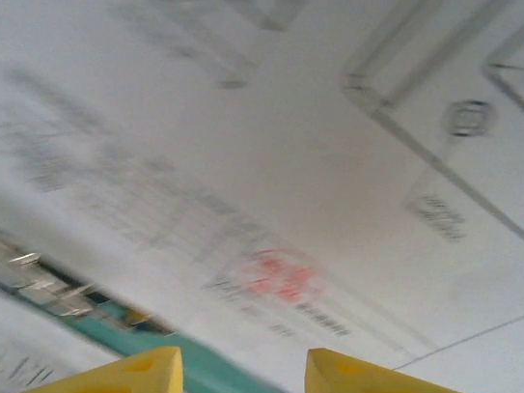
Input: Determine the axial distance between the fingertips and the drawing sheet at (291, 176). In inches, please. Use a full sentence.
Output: The along-axis distance from the fingertips to the drawing sheet at (291, 176) works out to 0.9 inches.
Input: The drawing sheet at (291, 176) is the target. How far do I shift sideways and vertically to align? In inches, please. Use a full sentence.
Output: Pointing the fingers straight at the drawing sheet at (291, 176) calls for a shift of 0.5 inches to the right and 1.6 inches up.
